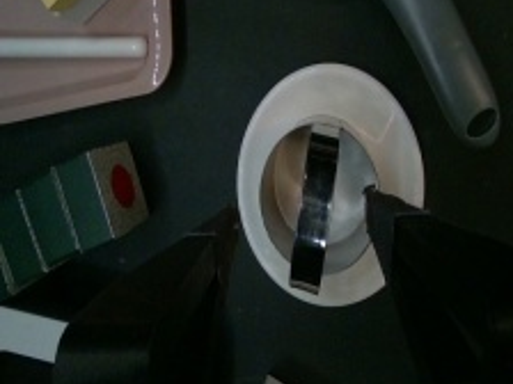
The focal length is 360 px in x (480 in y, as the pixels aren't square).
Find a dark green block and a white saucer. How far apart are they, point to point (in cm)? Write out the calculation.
Dark green block: pixel (53, 232), depth ~ 19.1 cm
White saucer: pixel (346, 97), depth ~ 19.4 cm
Offset in the image plane ~ 16.7 cm
Depth offset = 19.4 - 19.1 = 0.3 cm
Distance = sqrt(offset in the image plane**2 + depth offset**2) = sqrt(16.7**2 + 0.3**2) = 16.7 cm
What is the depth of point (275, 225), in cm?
21.0
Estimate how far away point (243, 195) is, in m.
0.209
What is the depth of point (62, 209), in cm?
19.0
